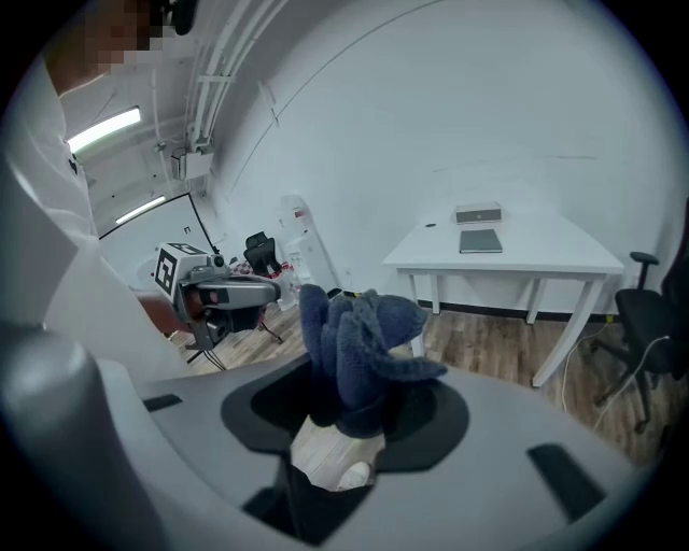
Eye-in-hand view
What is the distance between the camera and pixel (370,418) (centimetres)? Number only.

8.0

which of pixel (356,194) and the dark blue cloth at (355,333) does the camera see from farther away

pixel (356,194)

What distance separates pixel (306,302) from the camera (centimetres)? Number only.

10.9

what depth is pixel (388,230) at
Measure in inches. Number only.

46.9

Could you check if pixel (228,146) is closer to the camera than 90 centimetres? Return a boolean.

false

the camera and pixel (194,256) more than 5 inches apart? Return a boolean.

true

